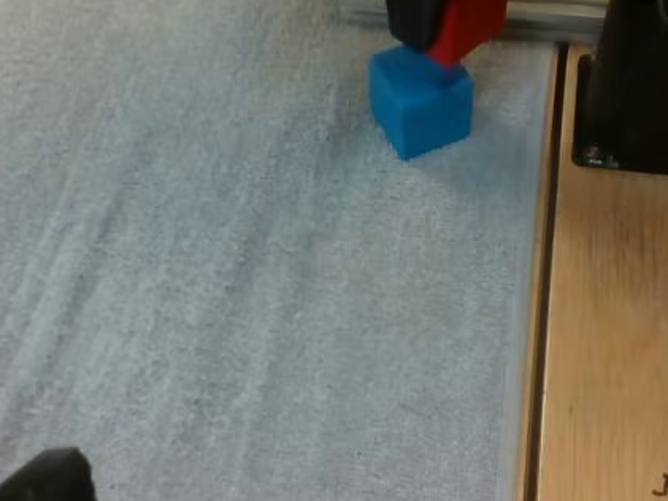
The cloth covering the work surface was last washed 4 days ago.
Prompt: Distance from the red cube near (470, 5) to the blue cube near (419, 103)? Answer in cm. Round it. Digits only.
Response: 7

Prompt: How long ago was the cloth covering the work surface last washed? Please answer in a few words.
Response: 4 days ago

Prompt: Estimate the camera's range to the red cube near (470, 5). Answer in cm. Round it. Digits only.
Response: 42

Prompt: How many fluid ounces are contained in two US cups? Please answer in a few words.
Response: 16 US fluid ounces

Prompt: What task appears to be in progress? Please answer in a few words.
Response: Stacking blocks

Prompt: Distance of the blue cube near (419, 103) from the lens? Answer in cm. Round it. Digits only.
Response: 48

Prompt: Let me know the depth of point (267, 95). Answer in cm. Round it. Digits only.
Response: 54

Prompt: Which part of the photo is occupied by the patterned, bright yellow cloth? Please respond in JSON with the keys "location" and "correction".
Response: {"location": "left and centre", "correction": "The cloth is plain pale grey-blue, not patterned bright yellow."}

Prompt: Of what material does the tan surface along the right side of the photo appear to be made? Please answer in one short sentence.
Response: It appears to be made of wood.

